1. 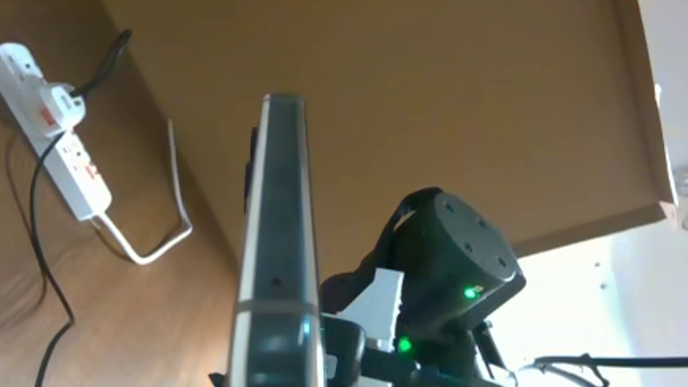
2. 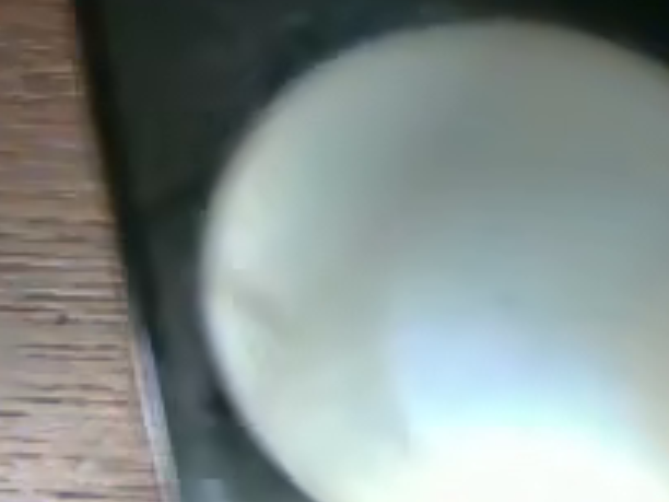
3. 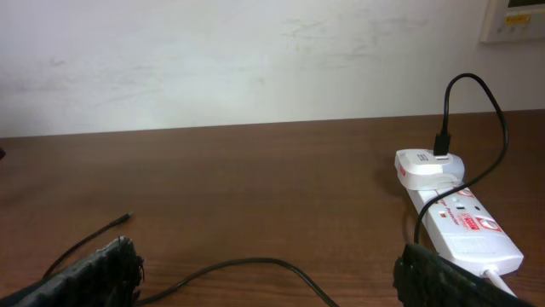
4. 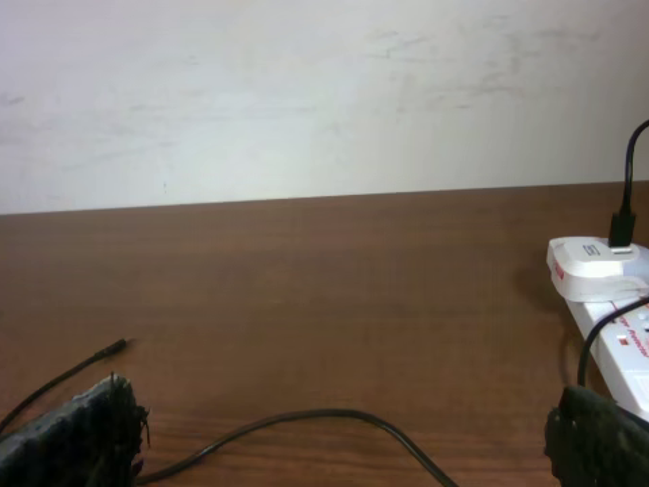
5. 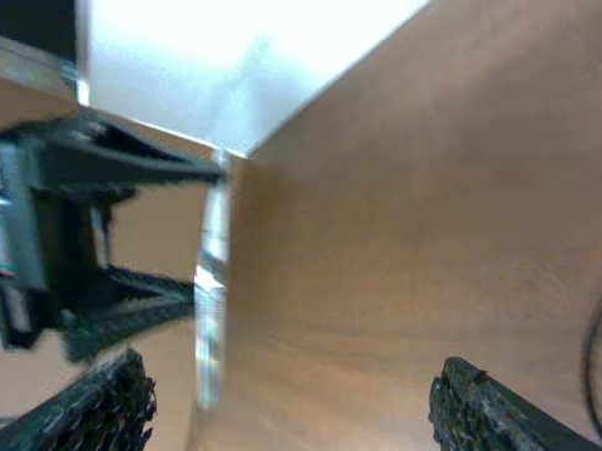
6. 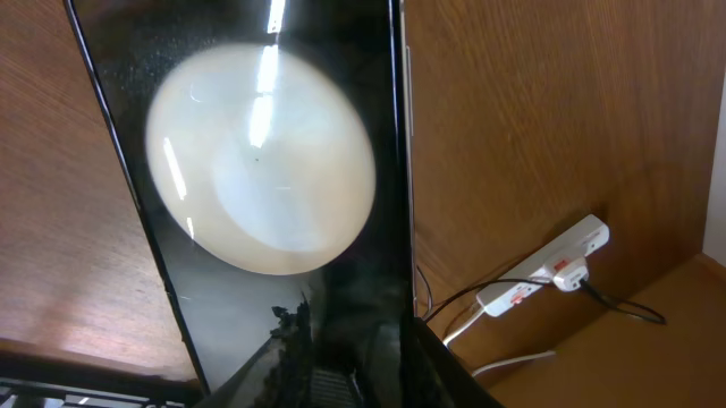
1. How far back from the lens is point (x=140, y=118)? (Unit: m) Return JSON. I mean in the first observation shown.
{"result_m": 0.849}
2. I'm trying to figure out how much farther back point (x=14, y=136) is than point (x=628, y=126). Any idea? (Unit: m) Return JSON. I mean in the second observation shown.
{"result_m": 0.030}
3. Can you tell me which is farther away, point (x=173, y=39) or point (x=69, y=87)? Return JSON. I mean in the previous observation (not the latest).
{"result": "point (x=69, y=87)"}
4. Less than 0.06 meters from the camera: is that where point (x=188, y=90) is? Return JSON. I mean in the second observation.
{"result": false}
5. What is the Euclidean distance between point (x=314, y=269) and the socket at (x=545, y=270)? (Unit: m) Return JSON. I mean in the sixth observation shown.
{"result_m": 0.518}
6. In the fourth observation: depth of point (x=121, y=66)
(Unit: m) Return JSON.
{"result_m": 0.593}
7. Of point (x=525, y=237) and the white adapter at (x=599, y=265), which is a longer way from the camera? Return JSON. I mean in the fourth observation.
{"result": "point (x=525, y=237)"}
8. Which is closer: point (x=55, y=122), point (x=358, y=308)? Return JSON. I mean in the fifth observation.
{"result": "point (x=55, y=122)"}
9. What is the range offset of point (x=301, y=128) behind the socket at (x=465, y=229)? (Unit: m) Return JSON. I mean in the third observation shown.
{"result_m": 0.318}
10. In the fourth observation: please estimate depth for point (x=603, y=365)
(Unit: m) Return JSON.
{"result_m": 0.289}
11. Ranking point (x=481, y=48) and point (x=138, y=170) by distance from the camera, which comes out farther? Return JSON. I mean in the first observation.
{"result": "point (x=481, y=48)"}
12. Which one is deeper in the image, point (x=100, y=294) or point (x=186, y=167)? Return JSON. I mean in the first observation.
{"result": "point (x=186, y=167)"}
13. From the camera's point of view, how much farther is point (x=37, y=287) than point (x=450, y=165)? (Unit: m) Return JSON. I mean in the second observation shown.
{"result_m": 0.032}
